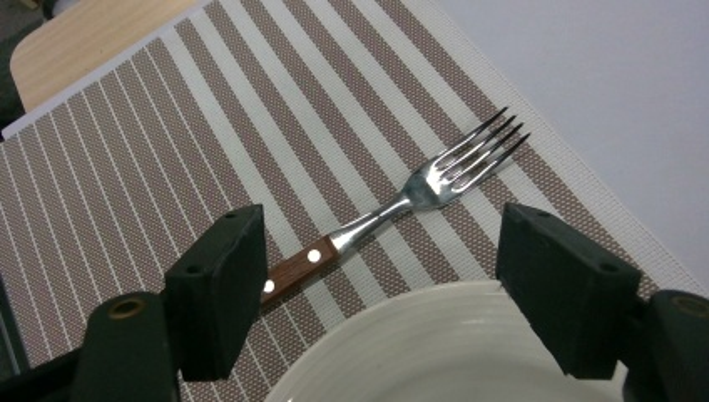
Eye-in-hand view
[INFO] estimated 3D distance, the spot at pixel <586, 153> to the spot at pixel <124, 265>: 0.26 meters
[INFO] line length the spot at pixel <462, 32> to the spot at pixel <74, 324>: 0.28 meters
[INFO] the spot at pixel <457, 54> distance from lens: 0.21 meters
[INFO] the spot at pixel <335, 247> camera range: 0.18 meters
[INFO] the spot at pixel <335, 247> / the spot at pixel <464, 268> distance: 0.06 meters
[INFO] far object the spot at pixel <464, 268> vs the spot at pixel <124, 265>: the spot at pixel <124, 265>
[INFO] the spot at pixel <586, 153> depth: 0.18 meters
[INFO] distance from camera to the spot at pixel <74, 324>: 0.20 meters
